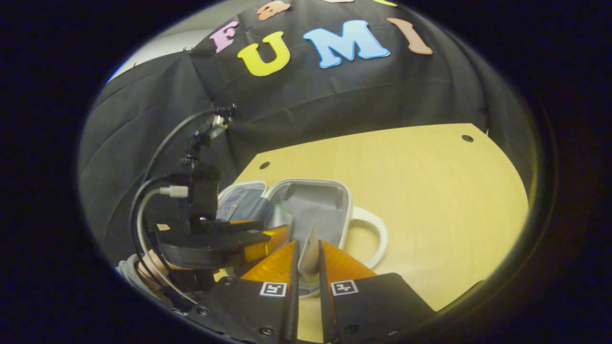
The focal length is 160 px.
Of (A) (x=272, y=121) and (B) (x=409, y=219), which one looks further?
(A) (x=272, y=121)

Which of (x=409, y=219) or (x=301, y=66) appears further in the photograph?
(x=301, y=66)

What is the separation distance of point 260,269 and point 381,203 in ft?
1.01

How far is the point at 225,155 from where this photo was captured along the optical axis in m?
0.90

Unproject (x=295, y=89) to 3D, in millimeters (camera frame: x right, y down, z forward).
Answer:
(-61, -494, 642)

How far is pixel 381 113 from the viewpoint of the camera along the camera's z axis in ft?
1.96

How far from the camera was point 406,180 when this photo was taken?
33.1 centimetres

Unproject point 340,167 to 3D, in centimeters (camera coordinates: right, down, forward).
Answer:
(10.3, -3.0, 47.0)

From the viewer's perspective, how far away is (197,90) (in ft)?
2.13

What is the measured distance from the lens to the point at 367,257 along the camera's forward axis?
23.2cm

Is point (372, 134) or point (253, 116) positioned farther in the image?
point (253, 116)

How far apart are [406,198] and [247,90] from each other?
931 millimetres

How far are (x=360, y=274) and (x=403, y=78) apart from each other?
772 millimetres

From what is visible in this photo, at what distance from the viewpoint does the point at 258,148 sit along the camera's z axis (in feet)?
3.13

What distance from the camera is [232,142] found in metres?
0.95

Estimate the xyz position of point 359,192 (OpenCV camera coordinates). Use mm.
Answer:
(132, 46, 367)

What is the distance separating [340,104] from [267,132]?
1.533 ft

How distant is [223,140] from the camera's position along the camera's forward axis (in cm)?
86.5

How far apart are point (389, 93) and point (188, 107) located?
115.5 centimetres

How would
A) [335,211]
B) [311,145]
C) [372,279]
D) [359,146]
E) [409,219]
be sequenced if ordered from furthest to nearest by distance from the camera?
1. [311,145]
2. [359,146]
3. [335,211]
4. [409,219]
5. [372,279]

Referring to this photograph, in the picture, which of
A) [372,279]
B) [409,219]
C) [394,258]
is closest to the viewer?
[372,279]

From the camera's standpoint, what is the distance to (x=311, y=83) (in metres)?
0.60

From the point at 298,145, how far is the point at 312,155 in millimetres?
157
